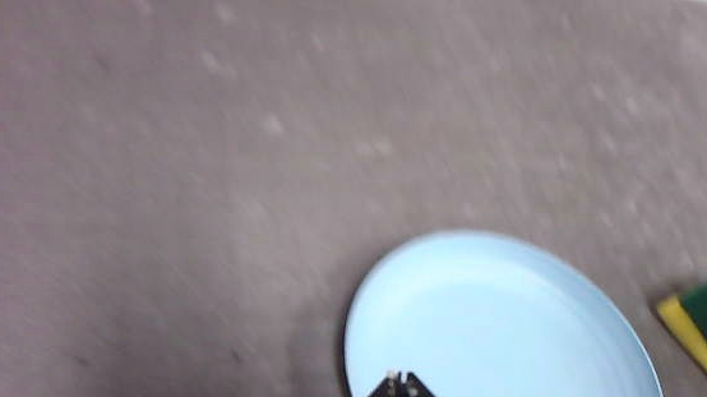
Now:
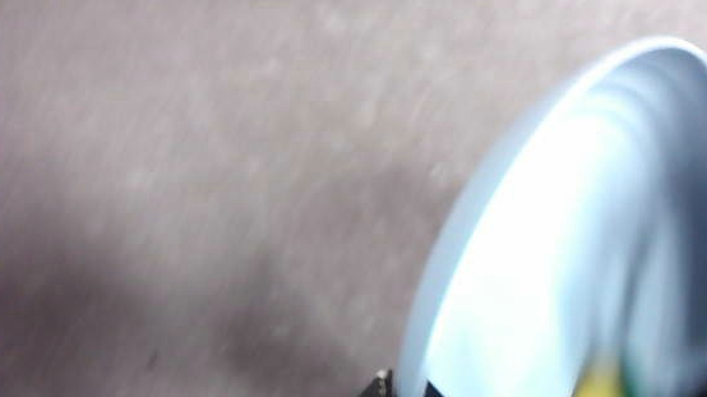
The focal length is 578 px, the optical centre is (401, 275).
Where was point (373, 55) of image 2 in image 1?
[642, 171]
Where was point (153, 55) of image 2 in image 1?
[489, 144]
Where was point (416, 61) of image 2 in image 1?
[677, 182]
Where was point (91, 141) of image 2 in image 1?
[448, 187]
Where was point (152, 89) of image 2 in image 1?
[487, 164]
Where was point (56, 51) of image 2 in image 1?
[432, 132]
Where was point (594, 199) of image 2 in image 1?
out of view
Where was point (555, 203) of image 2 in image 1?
out of view
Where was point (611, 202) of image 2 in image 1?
out of view
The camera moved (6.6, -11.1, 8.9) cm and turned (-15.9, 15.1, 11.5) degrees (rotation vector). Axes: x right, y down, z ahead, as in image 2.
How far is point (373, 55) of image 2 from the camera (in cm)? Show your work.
Same point in image 1: (642, 171)
Lens distortion: small
Corrected for the turn = (642, 171) rotated by (15.9, -15.1, -11.5) degrees = (451, -28)
Shift in y = -28 − 55 = -83 px
Pixels from centre = -28 − 275 = -303 px
Depth = (focal length × move down − pixels from centre × move ahead) ÷ shift = (578 × (-11.1) − (-303) × 8.9) ÷ (-83) = (-6415.8 − (-2696.7)) ÷ (-83) = -3719.1 ÷ (-83) = 44.8 cm
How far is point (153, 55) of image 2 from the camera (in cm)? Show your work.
Same point in image 1: (489, 144)
Lens distortion: small
Corrected for the turn = (489, 144) rotated by (15.9, -15.1, -11.5) degrees = (288, -42)
Shift in x = 288 − 153 = 135 px
Pixels from centre = 288 − 401 = -113 px
Depth = (focal length × move right − pixels from centre × move ahead) ÷ shift = (578 × 6.6 − (-113) × 8.9) ÷ 135 = (3814.8 − (-1005.7)) ÷ 135 = 4820.5 ÷ 135 = 35.7 cm
